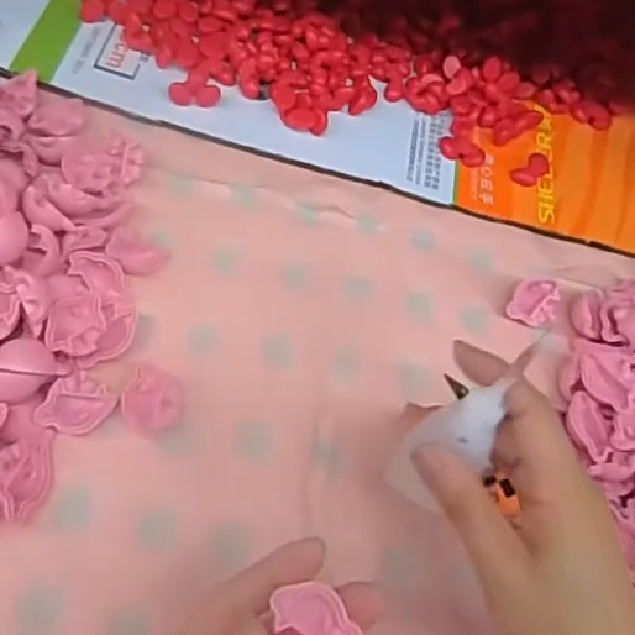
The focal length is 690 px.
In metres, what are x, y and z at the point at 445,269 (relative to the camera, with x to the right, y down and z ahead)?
(0.079, -0.033, 0.433)

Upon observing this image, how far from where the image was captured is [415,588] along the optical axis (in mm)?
375

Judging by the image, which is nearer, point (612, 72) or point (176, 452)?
point (176, 452)

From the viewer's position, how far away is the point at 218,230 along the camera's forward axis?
0.400 m

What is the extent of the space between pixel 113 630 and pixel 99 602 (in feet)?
0.042

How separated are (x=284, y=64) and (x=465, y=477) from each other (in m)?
0.276

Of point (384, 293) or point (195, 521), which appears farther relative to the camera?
point (384, 293)

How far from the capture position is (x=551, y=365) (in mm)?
424

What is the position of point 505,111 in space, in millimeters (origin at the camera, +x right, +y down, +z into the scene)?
(129, -143, 457)

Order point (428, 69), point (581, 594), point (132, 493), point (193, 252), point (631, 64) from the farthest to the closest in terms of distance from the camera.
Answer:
point (631, 64) → point (428, 69) → point (193, 252) → point (132, 493) → point (581, 594)

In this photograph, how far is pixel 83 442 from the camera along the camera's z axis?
1.165ft

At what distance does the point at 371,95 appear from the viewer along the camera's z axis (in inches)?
17.24

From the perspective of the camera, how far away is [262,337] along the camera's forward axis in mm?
388

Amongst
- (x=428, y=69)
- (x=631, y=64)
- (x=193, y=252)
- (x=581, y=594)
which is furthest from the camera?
(x=631, y=64)

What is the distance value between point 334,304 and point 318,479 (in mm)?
97

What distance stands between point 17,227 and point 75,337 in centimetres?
6.2

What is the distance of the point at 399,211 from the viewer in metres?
0.438

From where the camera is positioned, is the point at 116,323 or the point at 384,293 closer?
the point at 116,323

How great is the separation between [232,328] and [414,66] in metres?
0.231

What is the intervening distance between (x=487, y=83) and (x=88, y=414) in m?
0.325

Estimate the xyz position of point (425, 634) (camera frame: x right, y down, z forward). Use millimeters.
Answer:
(51, 145, 370)

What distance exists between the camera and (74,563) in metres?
0.337

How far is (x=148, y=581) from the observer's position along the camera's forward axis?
34.3 cm
